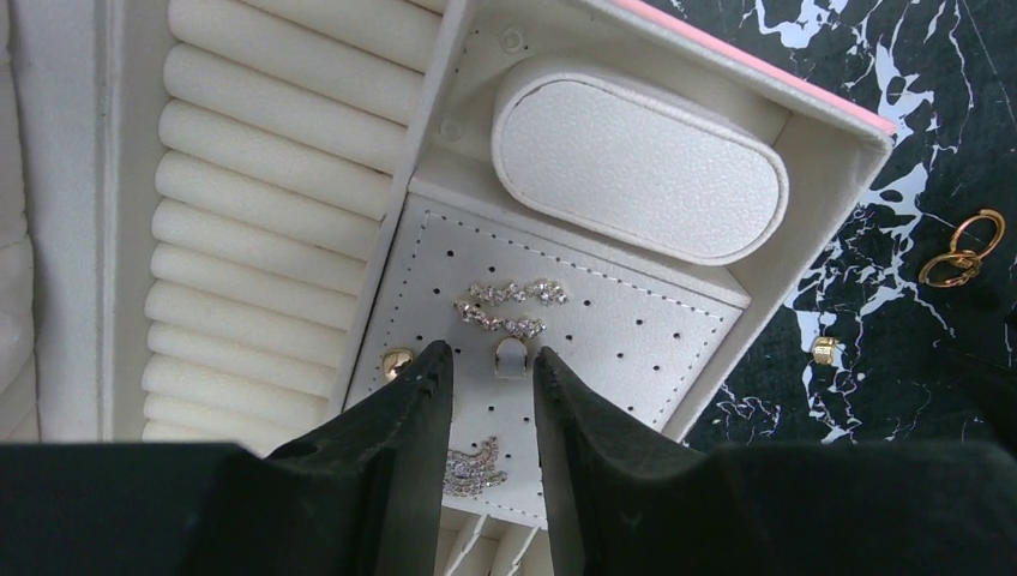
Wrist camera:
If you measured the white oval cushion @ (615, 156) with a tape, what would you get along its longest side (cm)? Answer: 7.1
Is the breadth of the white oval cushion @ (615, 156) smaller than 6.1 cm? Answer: Yes
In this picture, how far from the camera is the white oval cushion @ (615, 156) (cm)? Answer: 11.6
